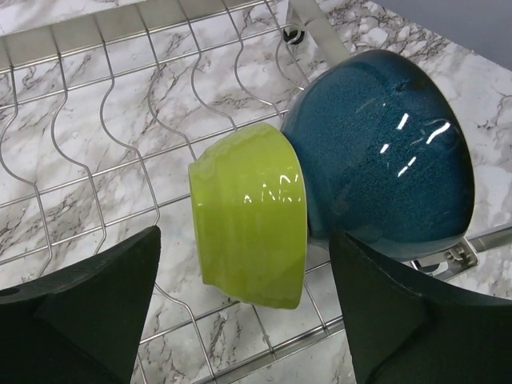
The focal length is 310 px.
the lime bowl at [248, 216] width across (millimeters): 54
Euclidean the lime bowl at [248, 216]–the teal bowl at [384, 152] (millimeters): 64
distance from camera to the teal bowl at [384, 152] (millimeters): 132
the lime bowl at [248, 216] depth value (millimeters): 141
